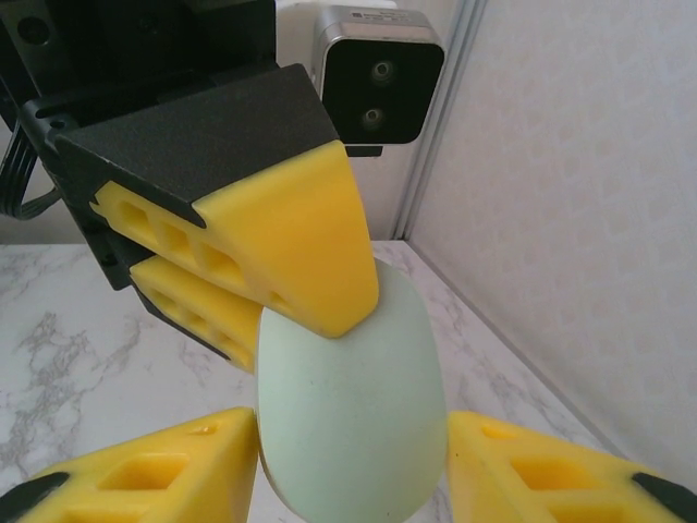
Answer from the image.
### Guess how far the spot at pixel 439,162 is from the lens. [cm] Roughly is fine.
About 83cm.

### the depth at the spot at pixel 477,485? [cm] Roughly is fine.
Its depth is about 7cm.

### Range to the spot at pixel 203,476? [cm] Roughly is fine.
Roughly 6cm from the viewpoint.

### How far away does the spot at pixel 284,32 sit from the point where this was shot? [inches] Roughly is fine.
It's roughly 6in from the lens.

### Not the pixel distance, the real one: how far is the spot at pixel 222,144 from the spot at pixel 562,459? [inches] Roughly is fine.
Roughly 3in in a straight line.

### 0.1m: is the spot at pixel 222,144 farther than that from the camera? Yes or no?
No

